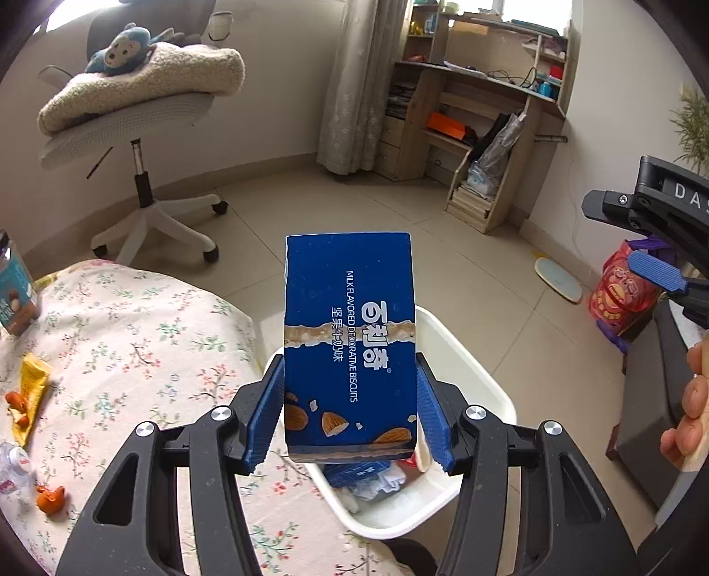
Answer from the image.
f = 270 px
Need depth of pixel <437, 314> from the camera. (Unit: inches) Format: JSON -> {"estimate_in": 28.8}
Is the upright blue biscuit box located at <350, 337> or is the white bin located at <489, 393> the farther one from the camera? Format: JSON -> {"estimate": "white bin"}
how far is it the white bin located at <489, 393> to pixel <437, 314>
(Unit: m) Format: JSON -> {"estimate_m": 0.468}
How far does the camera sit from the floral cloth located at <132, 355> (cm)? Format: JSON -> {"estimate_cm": 23.8}
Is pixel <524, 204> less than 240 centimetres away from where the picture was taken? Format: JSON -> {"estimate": true}
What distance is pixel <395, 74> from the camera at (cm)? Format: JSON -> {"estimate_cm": 114.2}
